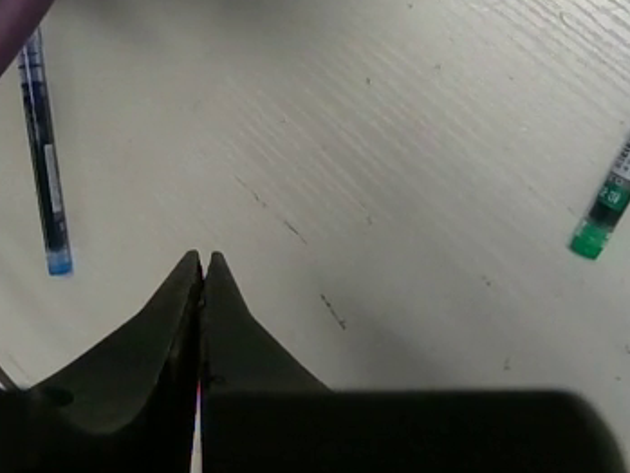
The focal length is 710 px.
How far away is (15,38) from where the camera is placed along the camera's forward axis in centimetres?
9.7

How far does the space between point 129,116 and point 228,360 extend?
0.715 feet

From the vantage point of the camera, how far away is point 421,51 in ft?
0.826

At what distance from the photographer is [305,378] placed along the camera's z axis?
0.089 m

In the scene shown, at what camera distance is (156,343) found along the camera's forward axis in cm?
9.5

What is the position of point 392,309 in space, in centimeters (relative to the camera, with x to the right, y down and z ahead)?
(2.8, 2.7, 27.4)

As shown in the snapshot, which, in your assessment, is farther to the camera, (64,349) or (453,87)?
(64,349)

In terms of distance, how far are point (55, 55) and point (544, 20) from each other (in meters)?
0.194

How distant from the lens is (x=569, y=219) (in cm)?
25.1

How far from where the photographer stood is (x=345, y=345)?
11.10 inches

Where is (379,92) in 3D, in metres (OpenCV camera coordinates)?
(0.023, -0.052, 0.258)

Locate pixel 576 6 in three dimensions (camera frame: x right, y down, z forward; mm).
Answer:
(85, -76, 237)

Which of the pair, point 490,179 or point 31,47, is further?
point 31,47

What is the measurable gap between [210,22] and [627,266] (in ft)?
0.568

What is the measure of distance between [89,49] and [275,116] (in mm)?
87

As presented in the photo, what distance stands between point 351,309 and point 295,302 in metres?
0.022

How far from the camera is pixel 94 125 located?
29.2cm

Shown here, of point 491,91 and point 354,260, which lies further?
point 354,260

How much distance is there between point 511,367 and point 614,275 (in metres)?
0.048

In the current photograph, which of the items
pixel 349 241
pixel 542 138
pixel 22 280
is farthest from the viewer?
pixel 22 280

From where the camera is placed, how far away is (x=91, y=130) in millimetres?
293

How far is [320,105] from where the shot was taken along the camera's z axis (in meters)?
0.265

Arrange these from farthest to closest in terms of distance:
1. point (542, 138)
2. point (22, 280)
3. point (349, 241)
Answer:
point (22, 280)
point (349, 241)
point (542, 138)
